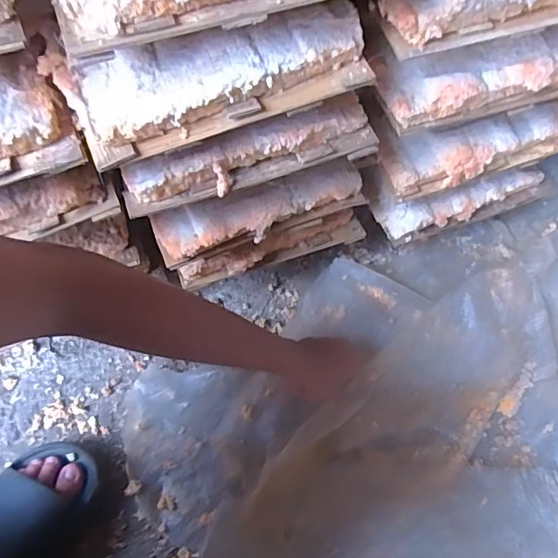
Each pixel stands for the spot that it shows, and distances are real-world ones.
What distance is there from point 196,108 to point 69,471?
0.406 metres

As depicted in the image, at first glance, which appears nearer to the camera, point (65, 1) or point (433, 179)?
point (65, 1)

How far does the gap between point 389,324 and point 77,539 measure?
0.430 metres

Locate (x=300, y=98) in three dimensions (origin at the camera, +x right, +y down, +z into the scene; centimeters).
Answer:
(1.8, -13.6, 40.3)

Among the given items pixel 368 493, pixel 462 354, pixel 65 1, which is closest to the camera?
pixel 65 1

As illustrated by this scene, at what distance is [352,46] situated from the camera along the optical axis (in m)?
0.393

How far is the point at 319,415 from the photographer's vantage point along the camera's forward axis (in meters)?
0.543

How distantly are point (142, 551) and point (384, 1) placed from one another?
0.573 metres

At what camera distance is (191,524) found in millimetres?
525

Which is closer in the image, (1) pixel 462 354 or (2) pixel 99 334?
(2) pixel 99 334

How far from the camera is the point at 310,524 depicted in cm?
48.8

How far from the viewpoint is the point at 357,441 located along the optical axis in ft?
1.760

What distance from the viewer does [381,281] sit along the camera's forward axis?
0.603 metres

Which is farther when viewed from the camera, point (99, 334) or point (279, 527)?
point (279, 527)

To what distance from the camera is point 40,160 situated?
37.5cm

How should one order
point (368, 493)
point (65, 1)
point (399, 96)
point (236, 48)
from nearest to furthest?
point (65, 1), point (236, 48), point (399, 96), point (368, 493)

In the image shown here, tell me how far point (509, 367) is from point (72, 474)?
50.9cm

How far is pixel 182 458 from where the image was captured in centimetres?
56.8

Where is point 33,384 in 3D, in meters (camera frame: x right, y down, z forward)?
(-0.302, 0.136, 0.619)

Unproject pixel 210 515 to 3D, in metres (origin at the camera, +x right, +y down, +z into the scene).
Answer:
(-0.074, 0.263, 0.522)

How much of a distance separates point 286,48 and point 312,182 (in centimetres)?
16.3

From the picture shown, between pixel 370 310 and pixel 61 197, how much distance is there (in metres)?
0.349

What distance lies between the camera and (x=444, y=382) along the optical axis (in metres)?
0.563
